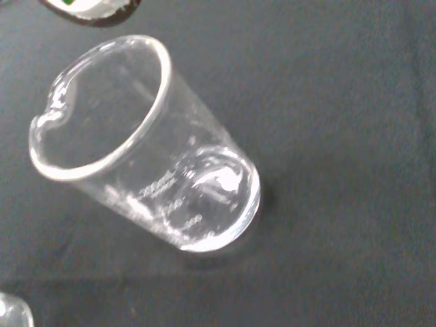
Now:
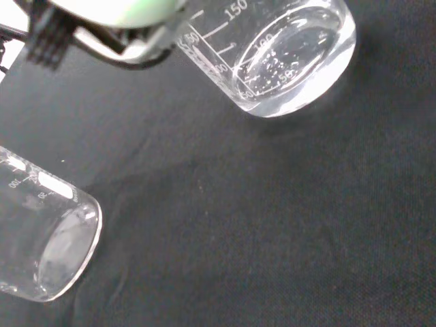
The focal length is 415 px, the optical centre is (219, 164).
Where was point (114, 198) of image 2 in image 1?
[42, 303]
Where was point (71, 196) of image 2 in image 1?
[4, 314]
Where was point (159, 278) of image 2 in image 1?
out of view
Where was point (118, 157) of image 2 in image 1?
[41, 255]
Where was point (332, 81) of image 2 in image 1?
[243, 231]
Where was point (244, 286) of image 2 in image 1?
out of view
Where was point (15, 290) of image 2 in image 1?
out of view
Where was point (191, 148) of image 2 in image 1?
[120, 263]
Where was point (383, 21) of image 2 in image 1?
[279, 179]
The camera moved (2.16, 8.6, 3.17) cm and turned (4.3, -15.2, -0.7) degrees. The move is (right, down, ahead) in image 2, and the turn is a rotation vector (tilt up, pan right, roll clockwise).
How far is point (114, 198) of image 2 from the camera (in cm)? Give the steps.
Same point in image 1: (42, 303)
Lens distortion: small
Corrected for the turn = (42, 303) rotated by (-4.3, 15.2, 0.7) degrees = (157, 326)
Parallax in y = 326 - 198 = 128 px
Pixels from centre = 326 - 164 = 162 px
Depth = (focal length × move down - pixels from centre × move ahead) / parallax = (415 × 8.6 - 162 × 3.17) / 128 = (3569 - 513.54) / 128 = 3055.46 / 128 = 23.9 cm
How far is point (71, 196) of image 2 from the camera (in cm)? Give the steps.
Same point in image 1: (4, 314)
Lens distortion: small
Corrected for the turn = (4, 314) rotated by (-4.3, 15.2, 0.7) degrees = (124, 332)
Parallax in y = 332 - 196 = 136 px
Pixels from centre = 332 - 164 = 168 px
Depth = (focal length × move down - pixels from centre × move ahead) / parallax = (415 × 8.6 - 168 × 3.17) / 136 = (3569 - 532.56) / 136 = 3036.44 / 136 = 22.3 cm
